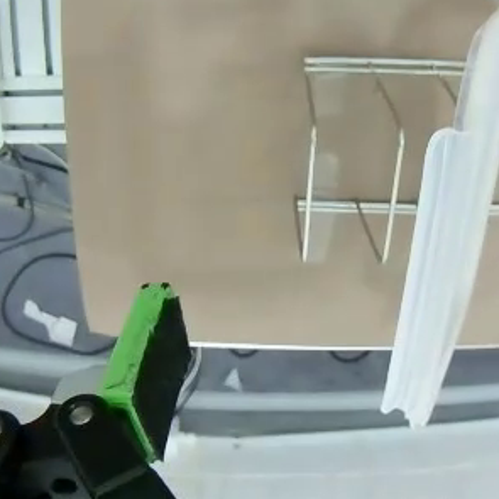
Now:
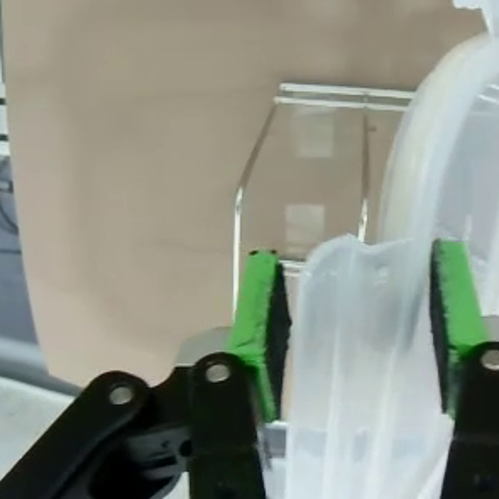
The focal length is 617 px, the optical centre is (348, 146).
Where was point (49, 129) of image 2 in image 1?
[105, 105]
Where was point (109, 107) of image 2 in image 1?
[159, 83]
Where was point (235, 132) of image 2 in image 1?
[267, 97]
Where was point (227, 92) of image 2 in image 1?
[261, 65]
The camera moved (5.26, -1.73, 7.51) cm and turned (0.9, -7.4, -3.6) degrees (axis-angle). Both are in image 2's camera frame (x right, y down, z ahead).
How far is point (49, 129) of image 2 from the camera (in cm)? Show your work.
In image 1: (105, 105)
Lens distortion: too large to triangulate
Estimated depth: about 28.1 cm
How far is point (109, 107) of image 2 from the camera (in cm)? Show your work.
In image 1: (159, 83)
Lens distortion: too large to triangulate
Estimated depth: about 27.6 cm
